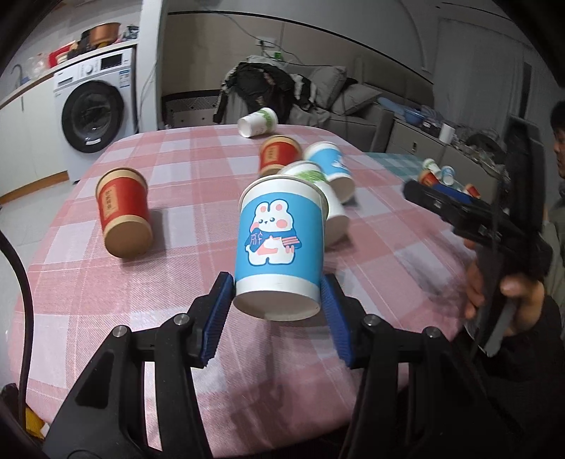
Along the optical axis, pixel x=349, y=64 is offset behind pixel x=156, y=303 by 1886 millimeters.
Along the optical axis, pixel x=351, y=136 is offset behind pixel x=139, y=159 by 1345 millimeters.
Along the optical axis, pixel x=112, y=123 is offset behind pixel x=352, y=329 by 995 millimeters.
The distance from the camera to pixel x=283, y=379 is 142 millimeters.
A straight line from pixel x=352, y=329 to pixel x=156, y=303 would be 187 millimeters long.
